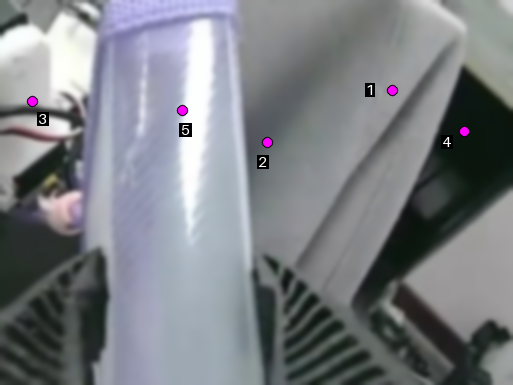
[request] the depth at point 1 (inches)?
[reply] roughly 23.8 inches
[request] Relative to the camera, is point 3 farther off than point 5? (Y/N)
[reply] Y
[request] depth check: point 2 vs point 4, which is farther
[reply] point 4
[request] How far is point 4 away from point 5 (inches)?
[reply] roughly 68.9 inches
